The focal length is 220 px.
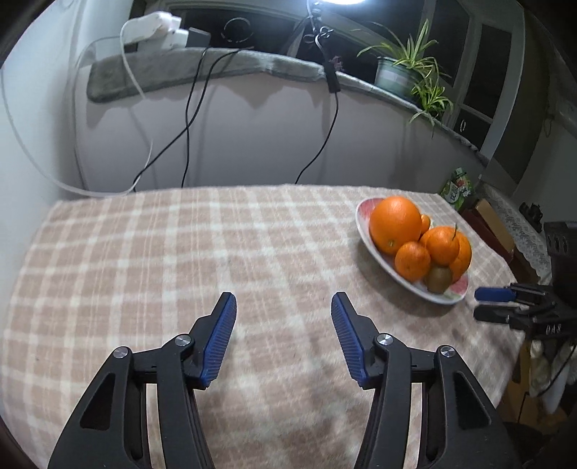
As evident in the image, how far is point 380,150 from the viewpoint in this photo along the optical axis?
0.528 metres

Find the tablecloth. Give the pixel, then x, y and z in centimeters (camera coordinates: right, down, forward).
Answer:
(180, 260), at (-9.4, 1.9, 18.6)

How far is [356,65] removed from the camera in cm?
90.3

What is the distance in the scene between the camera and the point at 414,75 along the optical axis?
1.340 ft

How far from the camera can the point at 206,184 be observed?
43.5cm

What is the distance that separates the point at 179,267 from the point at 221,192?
129 mm

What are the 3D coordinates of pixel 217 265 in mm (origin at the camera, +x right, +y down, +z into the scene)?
(-60, 23, 192)

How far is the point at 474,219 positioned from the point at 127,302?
1056mm

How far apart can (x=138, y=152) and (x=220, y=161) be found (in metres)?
0.168

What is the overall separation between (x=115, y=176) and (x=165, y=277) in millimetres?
321

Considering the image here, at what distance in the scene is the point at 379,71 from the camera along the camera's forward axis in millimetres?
466

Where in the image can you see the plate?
(373, 248)

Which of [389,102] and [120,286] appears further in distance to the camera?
[389,102]

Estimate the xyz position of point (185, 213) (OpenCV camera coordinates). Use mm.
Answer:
(-111, -29, 230)

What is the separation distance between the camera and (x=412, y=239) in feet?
0.695

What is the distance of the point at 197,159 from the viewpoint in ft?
1.275

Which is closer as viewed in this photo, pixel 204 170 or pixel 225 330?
pixel 225 330

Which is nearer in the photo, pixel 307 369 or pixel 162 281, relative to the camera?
pixel 307 369

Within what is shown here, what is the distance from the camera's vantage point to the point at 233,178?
449 millimetres
